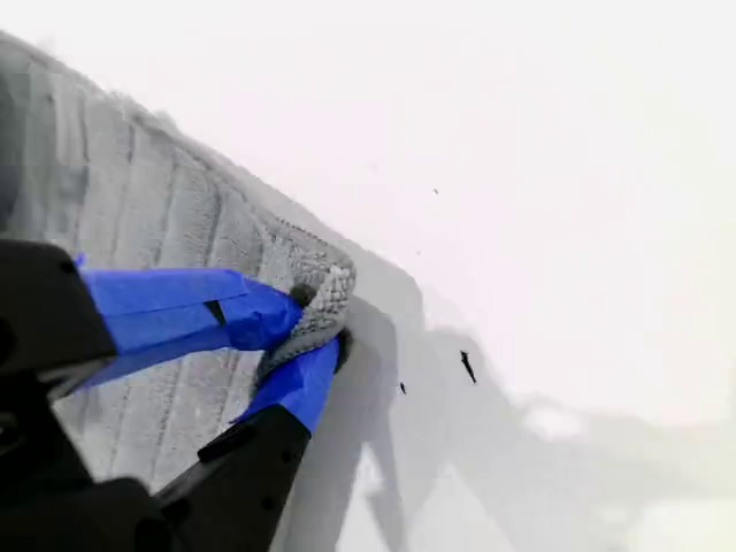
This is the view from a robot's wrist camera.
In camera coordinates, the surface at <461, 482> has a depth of 0.15 m.
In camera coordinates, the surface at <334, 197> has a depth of 0.17 m.
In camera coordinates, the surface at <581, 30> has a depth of 0.13 m.
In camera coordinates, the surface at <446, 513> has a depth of 0.16 m.
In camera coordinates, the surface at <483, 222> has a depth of 0.15 m.
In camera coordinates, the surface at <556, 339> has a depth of 0.14 m.
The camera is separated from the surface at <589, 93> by 0.13 m.
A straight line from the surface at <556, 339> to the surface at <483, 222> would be 0.04 m long.
